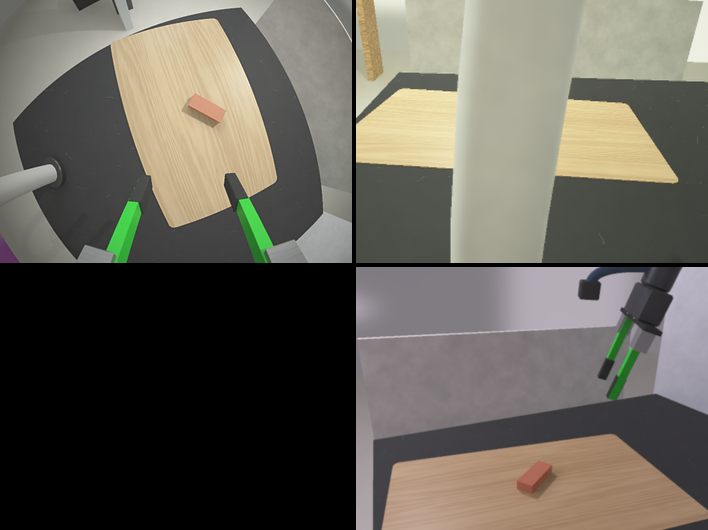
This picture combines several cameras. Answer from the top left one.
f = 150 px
Input: Find the depth of the surface at column 86, row 87. Use inches. Round it. Answer in JSON.
Output: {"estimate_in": 14}
Input: How far does the surface at column 256, row 160 lie from the point of view of this shot, in inches? Round it. Answer in JSON.
Output: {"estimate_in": 14}
Input: the depth at the surface at column 269, row 167, in inches? Round it. Answer in JSON.
Output: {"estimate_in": 14}
Input: From the surface at column 93, row 98, how far is the block at column 206, row 108, in inches? Round it. Answer in JSON.
Output: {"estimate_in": 11}
Input: Depth of the surface at column 179, row 210 from the viewer, in inches? Round it. Answer in JSON.
Output: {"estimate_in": 14}
Input: The block at column 206, row 108 closer than 6.2 inches to the lens? Answer in JSON.
Output: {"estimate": false}
Input: What's the depth to the surface at column 93, row 98, in inches? Round it. Answer in JSON.
Output: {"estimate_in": 14}
Input: Roughly how far is the surface at column 125, row 89 from the surface at column 256, row 160 in the actual scene, in inches? Round it. Answer in JSON.
Output: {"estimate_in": 15}
